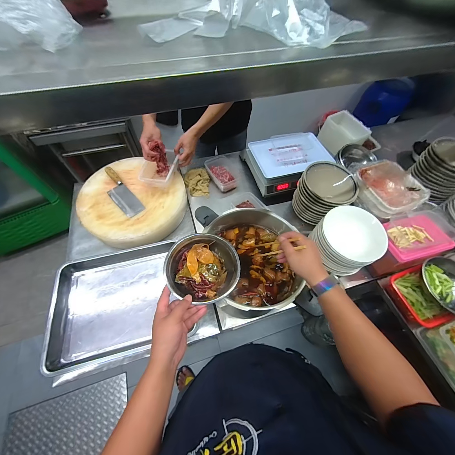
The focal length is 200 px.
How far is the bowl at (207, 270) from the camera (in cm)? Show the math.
Edge pixels: (163, 269), (240, 269)
Real span ~ 19.5 cm
Span in pixels = 240 - 163 = 77 px
Distance from the camera = focal length * real span / span in pixels = 200 * 19.5 / 77 = 50.6 cm
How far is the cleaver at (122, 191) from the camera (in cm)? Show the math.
Edge pixels: (105, 168), (142, 211)
Real span ~ 23.7 cm
Span in pixels = sqrt((142 - 105)**2 + (211 - 168)**2) = 57 px
Distance from the camera = focal length * real span / span in pixels = 200 * 23.7 / 57 = 83.2 cm
